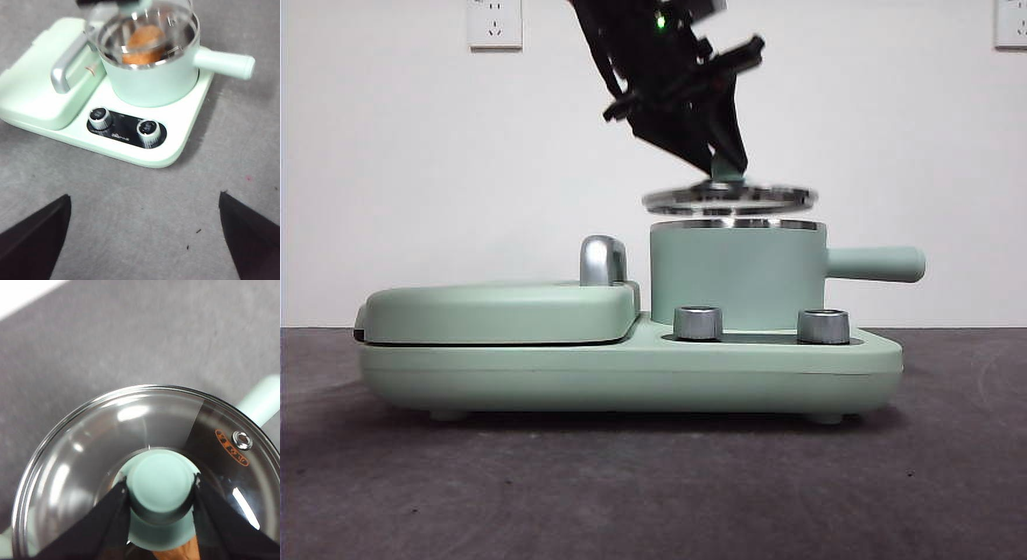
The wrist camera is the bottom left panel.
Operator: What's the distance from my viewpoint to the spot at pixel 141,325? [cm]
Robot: I'd say 44.6 centimetres.
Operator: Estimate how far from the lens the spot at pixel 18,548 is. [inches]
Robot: That's 5.7 inches.
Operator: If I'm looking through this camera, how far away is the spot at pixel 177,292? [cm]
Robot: That's 48.6 centimetres.
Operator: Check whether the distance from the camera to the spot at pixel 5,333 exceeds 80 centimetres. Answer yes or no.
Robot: no
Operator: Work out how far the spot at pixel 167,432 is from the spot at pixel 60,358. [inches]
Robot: Roughly 11.3 inches in a straight line.
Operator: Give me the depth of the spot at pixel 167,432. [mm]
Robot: Depth: 187 millimetres.
